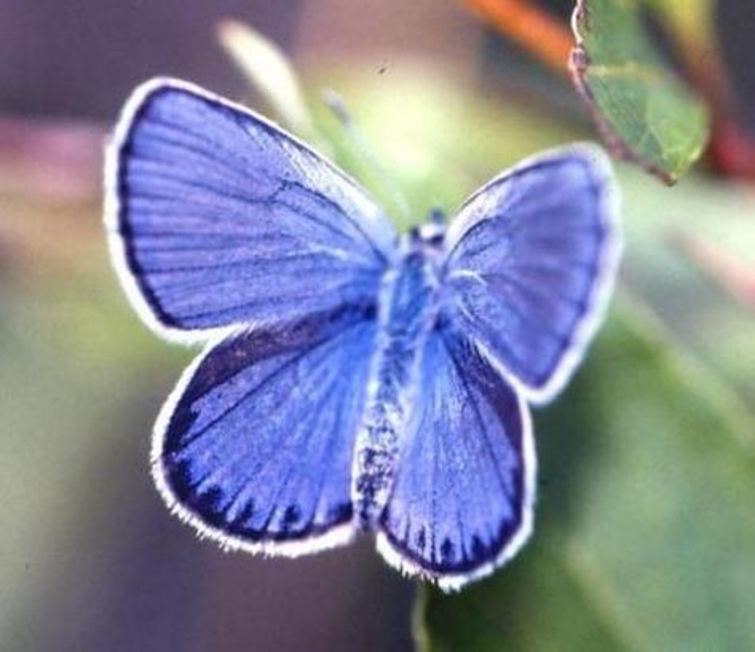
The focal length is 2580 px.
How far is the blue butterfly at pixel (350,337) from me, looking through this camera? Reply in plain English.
The camera is 112 millimetres from the blue butterfly at pixel (350,337).
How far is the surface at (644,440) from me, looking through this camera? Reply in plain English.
The camera is 123 millimetres from the surface at (644,440).
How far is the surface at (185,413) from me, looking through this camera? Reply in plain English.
The camera is 105 millimetres from the surface at (185,413).
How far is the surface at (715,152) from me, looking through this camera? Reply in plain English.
The camera is 130 millimetres from the surface at (715,152).
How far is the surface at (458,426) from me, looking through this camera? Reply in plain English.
The camera is 105 millimetres from the surface at (458,426).
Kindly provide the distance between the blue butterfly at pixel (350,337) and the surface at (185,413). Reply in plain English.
Looks like 10 millimetres.
